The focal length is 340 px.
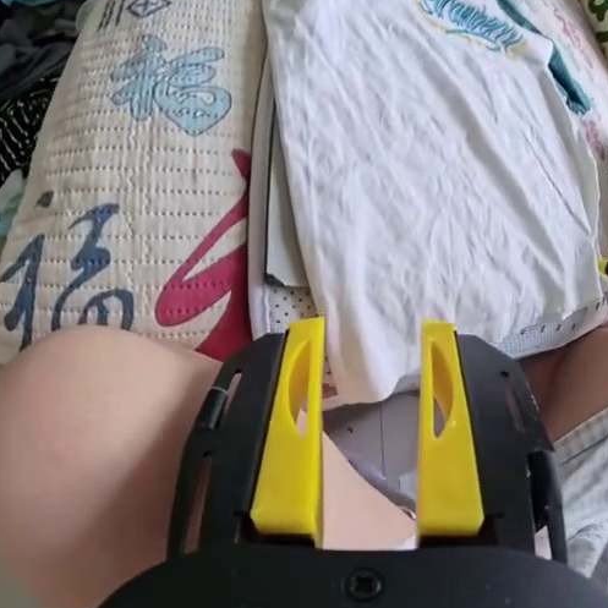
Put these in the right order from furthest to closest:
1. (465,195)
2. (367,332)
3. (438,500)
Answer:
(465,195) → (367,332) → (438,500)

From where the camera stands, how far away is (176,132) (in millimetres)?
201

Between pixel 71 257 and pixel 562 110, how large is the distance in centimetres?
66.6

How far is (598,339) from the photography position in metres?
0.42

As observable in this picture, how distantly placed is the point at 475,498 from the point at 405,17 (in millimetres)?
421

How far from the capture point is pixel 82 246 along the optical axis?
17.9cm

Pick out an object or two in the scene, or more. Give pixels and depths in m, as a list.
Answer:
- shirt (405,120): 0.260 m
- bed (136,120): 0.193 m

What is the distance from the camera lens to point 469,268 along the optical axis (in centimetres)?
27.2

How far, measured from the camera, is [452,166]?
0.28 meters

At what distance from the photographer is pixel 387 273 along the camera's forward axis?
0.24 meters

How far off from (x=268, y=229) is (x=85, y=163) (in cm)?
12.6

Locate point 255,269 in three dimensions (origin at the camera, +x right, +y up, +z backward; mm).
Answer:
(-30, 20, -207)

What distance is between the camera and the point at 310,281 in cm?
21.7

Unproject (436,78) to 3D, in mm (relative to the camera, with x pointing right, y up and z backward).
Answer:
(123, 229, -285)

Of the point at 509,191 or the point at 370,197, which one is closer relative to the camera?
the point at 370,197

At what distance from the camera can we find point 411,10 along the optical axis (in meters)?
0.29

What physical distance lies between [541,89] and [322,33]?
1.370ft

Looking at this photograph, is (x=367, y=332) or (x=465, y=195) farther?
(x=465, y=195)
